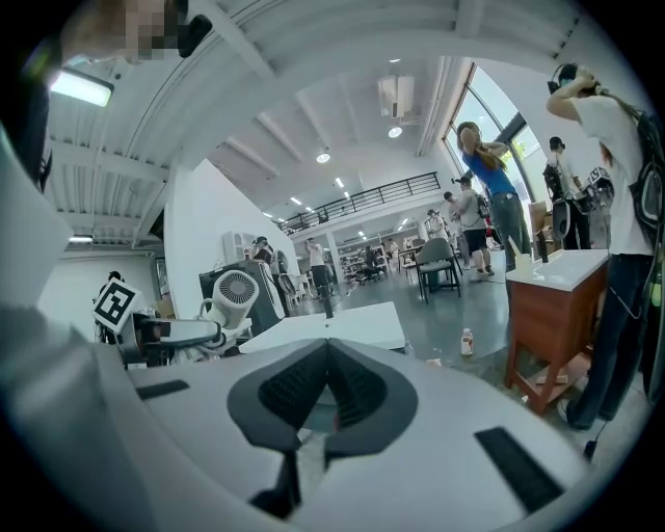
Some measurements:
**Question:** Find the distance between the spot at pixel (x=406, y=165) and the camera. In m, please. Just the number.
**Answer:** 5.84

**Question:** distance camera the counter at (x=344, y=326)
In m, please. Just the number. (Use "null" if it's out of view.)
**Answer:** 0.67

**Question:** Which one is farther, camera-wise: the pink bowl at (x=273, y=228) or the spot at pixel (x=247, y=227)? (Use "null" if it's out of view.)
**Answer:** null

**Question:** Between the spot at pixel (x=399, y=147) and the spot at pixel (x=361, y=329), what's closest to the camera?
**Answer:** spot at pixel (x=361, y=329)

